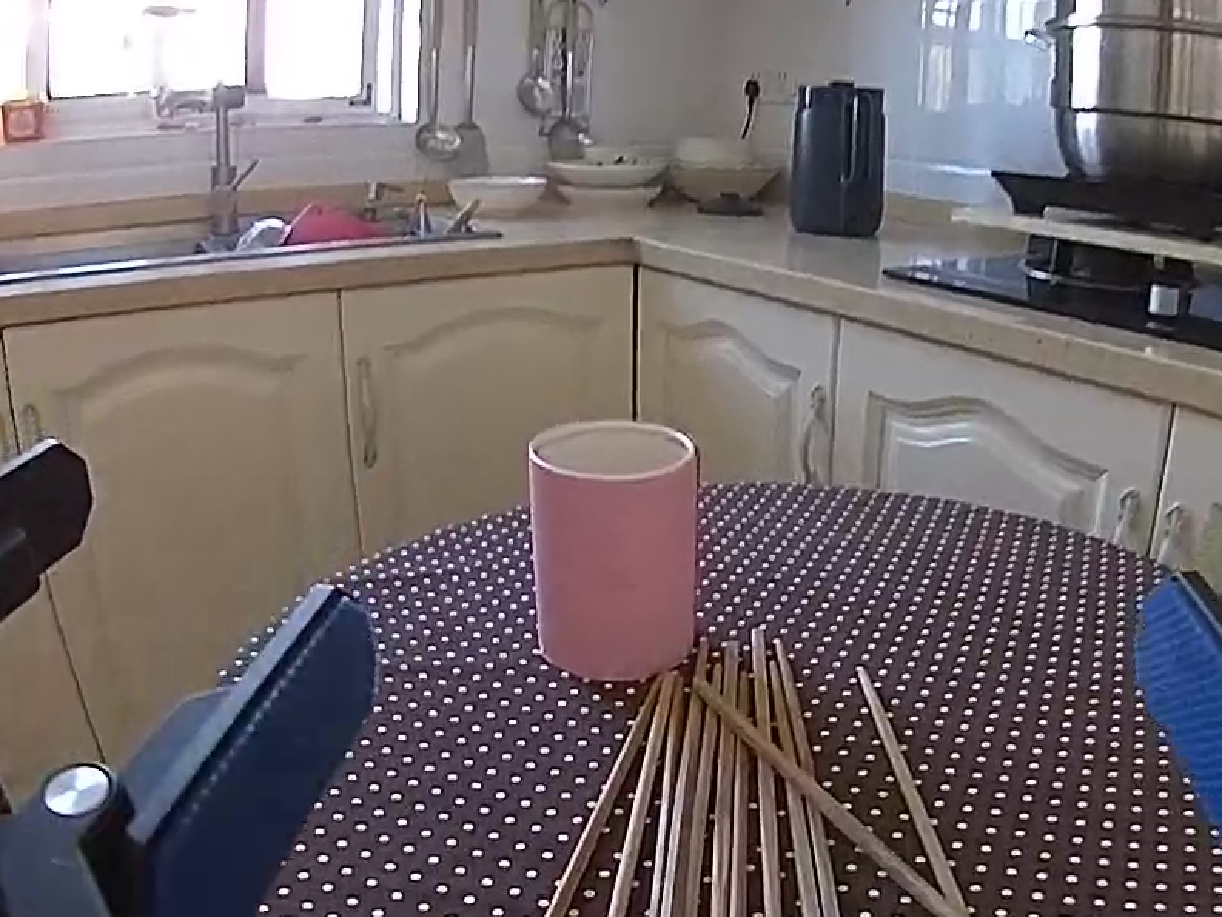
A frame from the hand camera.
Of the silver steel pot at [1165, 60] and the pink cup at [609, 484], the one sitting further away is the silver steel pot.
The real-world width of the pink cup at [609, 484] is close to 7.7 cm.
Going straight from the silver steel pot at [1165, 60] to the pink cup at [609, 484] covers 79.7 cm.
